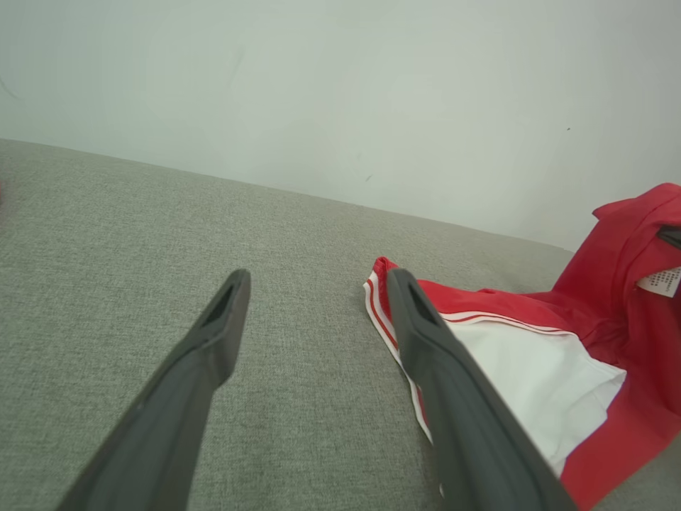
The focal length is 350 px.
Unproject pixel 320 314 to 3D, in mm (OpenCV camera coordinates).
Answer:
(-15, 40, 240)

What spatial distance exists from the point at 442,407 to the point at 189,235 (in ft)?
0.808

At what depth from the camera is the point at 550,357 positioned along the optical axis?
252mm

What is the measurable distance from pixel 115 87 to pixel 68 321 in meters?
0.437

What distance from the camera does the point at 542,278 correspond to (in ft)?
1.456

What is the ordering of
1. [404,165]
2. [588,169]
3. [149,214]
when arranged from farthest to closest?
[588,169] → [404,165] → [149,214]

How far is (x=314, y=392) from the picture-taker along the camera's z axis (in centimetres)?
19.2

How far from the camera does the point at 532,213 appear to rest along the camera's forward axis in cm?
79.4

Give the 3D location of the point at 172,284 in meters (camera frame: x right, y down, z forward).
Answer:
(-0.109, 0.019, 0.216)

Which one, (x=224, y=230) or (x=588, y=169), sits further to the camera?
(x=588, y=169)

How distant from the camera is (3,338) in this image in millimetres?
152

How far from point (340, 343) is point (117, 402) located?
12.7 cm

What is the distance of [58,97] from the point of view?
44.4cm

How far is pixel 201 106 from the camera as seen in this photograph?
505 millimetres

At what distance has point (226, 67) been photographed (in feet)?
1.606

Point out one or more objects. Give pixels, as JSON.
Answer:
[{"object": "label", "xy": [664, 281]}, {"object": "lifted red cloth", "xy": [626, 333]}]

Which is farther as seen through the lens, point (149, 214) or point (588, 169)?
point (588, 169)

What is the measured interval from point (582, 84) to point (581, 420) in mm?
679
